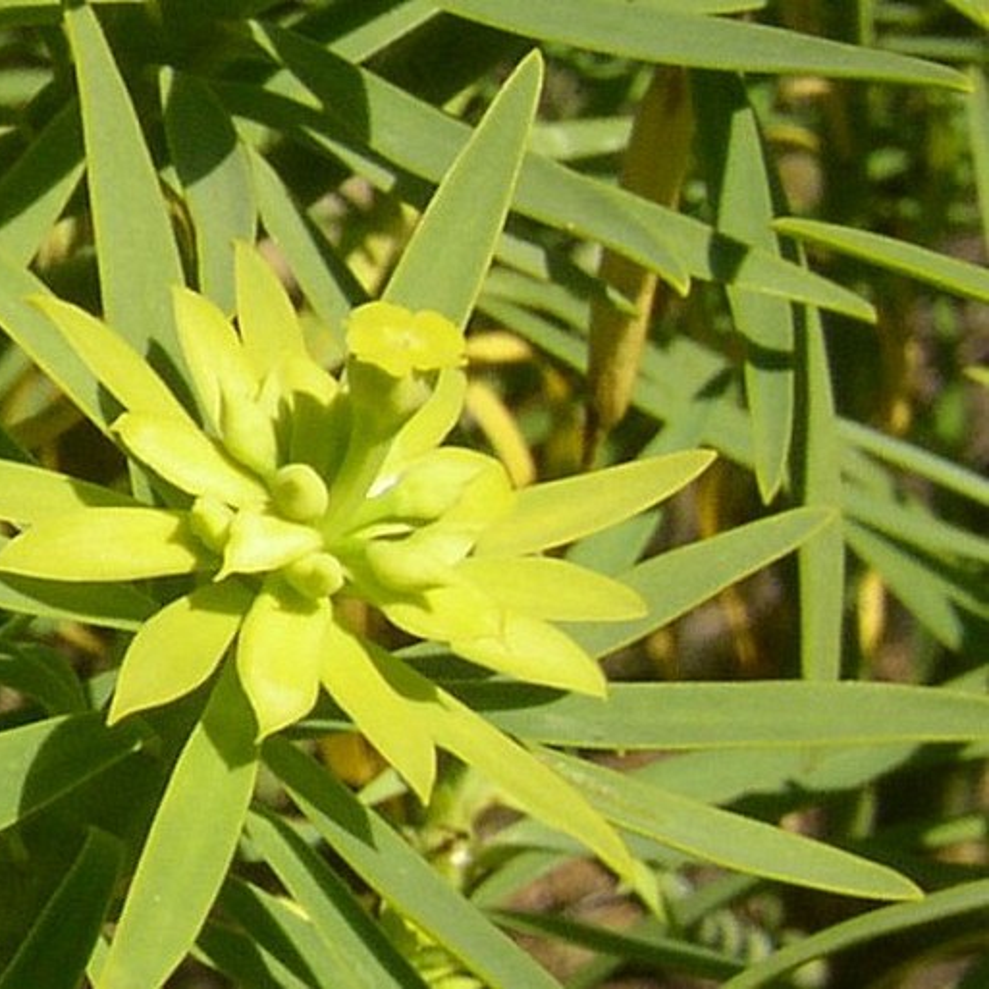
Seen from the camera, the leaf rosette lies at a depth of 10.7in.
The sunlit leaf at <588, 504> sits 11.2in from the camera.
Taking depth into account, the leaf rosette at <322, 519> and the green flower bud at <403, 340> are 0.8in apart.
